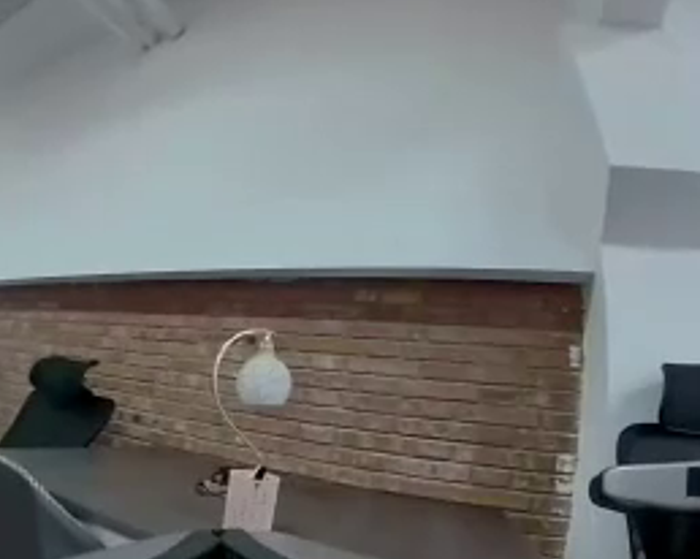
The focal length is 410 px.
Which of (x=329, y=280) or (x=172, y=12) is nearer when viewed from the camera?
(x=329, y=280)

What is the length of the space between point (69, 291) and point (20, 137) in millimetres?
1302

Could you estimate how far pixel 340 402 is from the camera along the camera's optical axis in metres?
1.331

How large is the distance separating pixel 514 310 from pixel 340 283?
0.572 metres

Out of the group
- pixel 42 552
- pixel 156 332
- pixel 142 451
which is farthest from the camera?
pixel 156 332

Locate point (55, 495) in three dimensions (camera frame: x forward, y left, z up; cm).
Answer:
(54.4, 51.0, -39.5)

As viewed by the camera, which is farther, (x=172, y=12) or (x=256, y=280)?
(x=172, y=12)

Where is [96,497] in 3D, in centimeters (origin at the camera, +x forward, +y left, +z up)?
(59.7, 45.4, -41.5)

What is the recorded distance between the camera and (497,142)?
1.362 meters

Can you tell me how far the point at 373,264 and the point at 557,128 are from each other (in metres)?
0.758

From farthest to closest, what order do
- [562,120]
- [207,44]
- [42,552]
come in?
[207,44]
[562,120]
[42,552]

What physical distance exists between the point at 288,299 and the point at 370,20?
47.84 inches

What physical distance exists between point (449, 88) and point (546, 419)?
1.124m

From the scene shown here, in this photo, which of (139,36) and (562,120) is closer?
(562,120)

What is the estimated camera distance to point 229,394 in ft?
4.594

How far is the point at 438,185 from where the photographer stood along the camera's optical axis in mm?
1356

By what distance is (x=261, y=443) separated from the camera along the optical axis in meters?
1.325

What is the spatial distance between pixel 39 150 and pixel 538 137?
2.499 metres

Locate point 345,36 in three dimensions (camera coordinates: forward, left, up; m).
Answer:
(1.641, -0.029, 1.010)

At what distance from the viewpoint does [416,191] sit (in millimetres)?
1362

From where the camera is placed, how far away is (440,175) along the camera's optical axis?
53.71 inches

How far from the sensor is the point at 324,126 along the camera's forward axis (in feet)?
4.975

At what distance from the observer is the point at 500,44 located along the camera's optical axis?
58.33 inches
